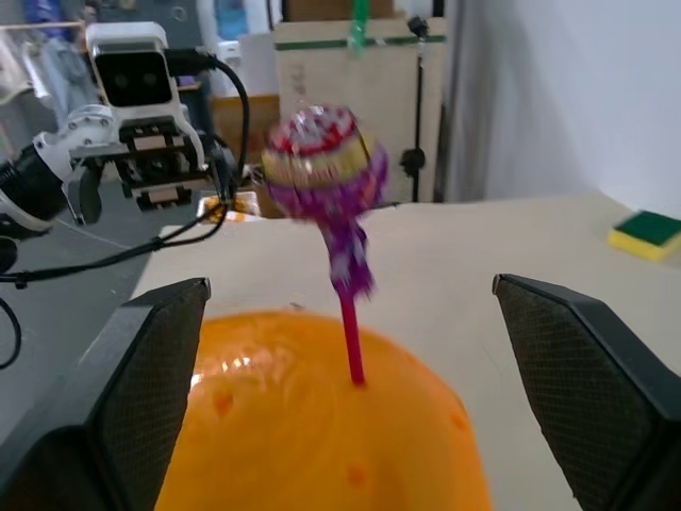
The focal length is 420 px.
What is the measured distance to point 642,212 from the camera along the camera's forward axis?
63.2 cm

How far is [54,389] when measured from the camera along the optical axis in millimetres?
61

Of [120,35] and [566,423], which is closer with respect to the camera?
[566,423]

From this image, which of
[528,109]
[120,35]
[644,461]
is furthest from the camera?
[528,109]

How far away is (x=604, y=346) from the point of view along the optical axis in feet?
0.214

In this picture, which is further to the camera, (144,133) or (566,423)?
(144,133)

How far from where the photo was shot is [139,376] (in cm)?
6.6

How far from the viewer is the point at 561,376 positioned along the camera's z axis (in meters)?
0.074

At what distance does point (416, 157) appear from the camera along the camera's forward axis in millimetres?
1066

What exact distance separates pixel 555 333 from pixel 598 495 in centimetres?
2.6

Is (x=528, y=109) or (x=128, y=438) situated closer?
(x=128, y=438)

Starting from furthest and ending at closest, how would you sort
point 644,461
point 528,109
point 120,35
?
point 528,109 > point 120,35 > point 644,461

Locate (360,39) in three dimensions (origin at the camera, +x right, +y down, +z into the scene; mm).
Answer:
(56, -477, 923)

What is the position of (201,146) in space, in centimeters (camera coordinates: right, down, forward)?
(-9.5, -7.8, 29.8)

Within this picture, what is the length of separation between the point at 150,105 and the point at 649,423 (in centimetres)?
29.8

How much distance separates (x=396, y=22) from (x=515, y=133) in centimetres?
38.5

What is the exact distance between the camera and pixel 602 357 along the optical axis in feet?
0.211

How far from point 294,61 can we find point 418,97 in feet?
1.024

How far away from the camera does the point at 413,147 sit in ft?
3.567

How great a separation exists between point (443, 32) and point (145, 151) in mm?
889

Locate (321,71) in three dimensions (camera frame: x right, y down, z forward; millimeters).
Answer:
(-31, -438, 999)

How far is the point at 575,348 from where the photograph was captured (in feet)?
0.232

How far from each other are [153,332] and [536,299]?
2.90 inches
